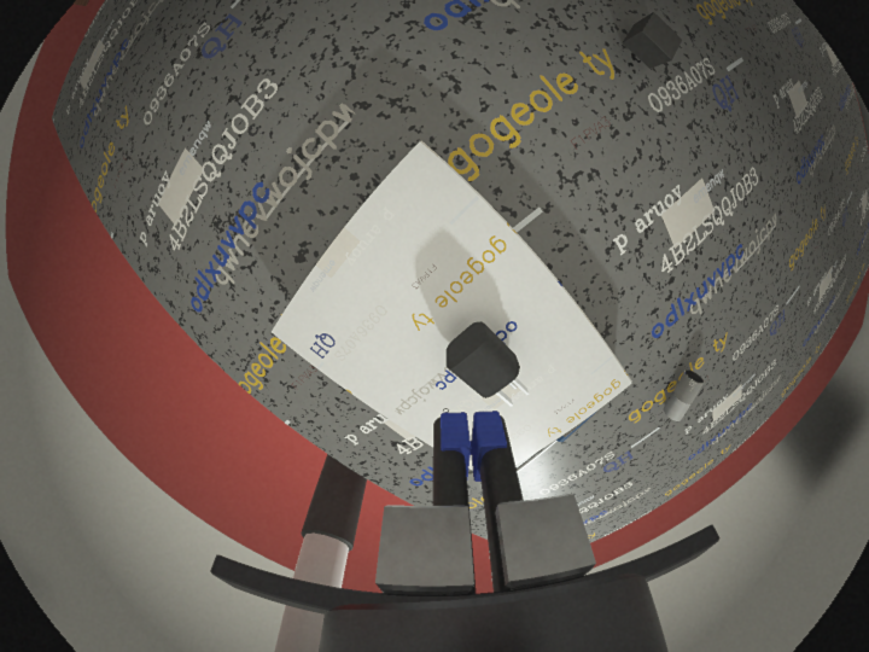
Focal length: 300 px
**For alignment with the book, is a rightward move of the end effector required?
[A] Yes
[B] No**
B

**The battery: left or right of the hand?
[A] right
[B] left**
A

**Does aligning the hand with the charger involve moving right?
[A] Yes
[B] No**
A

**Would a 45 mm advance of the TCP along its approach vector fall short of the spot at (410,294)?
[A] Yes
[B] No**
A

